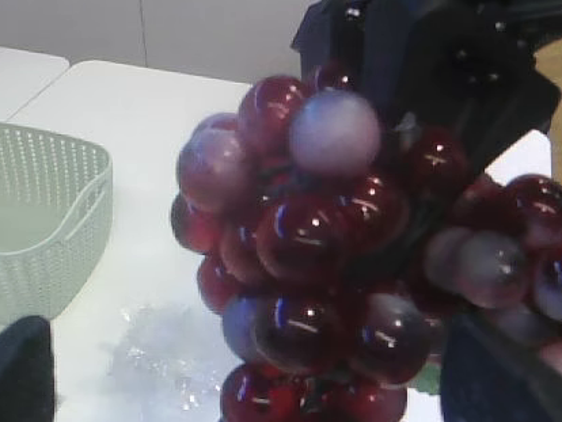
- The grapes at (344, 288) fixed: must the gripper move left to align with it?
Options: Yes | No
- No
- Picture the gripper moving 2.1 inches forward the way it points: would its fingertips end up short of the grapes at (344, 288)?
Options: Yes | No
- No
